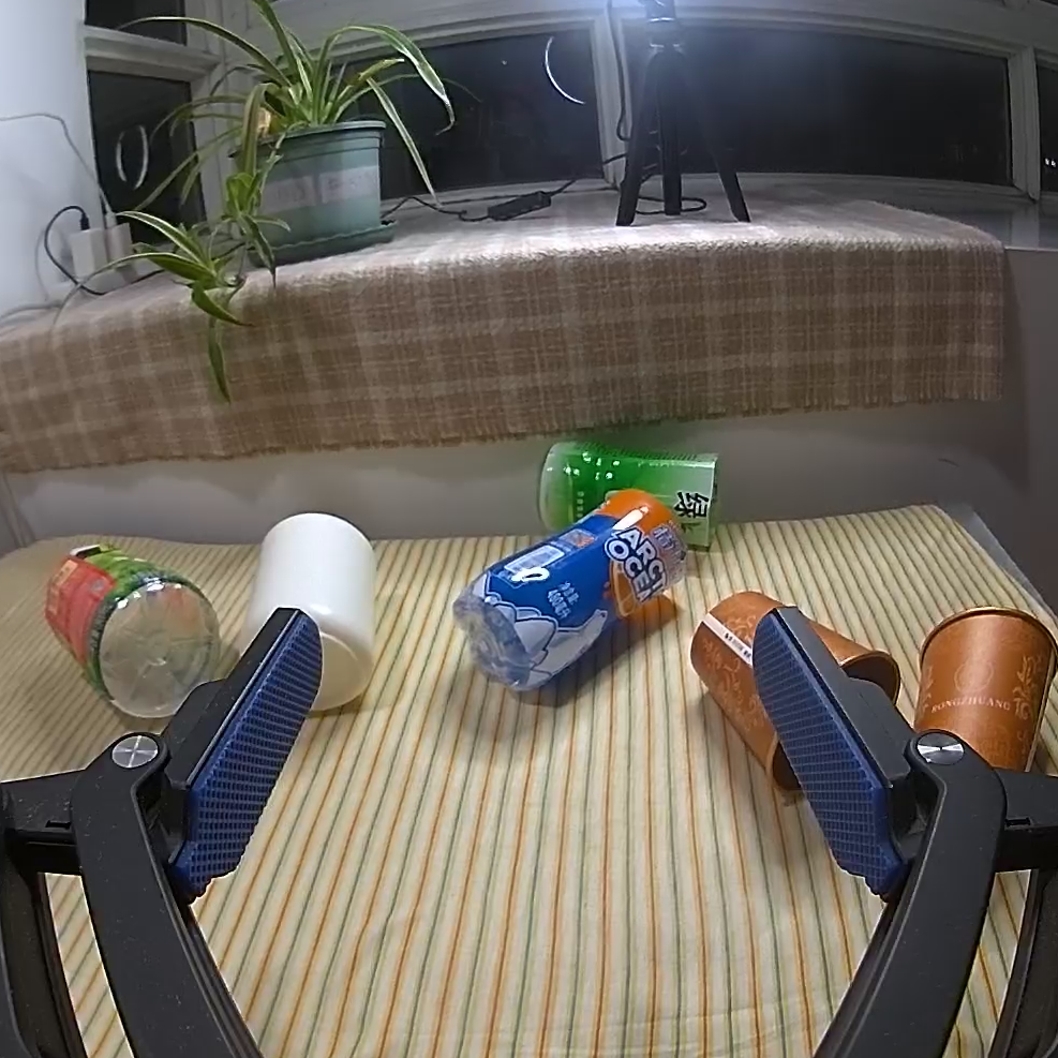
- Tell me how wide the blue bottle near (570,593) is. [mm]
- Approx. 60 mm
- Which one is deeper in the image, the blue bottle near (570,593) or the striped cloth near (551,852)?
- The blue bottle
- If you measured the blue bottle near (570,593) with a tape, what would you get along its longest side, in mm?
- Approx. 135 mm
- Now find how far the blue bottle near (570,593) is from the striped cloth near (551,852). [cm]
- Approx. 13 cm
